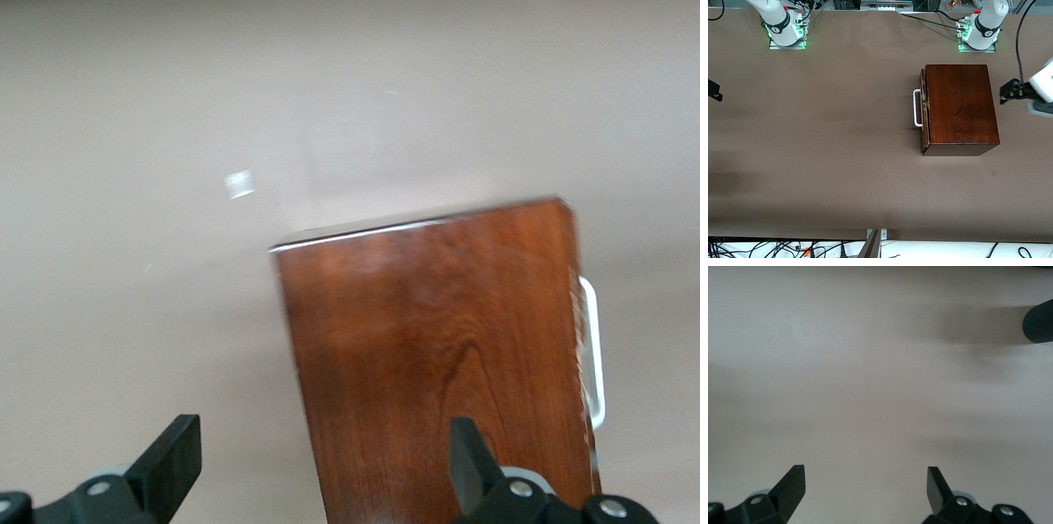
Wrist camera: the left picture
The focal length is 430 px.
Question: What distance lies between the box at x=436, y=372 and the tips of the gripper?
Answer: Roughly 23.4 cm

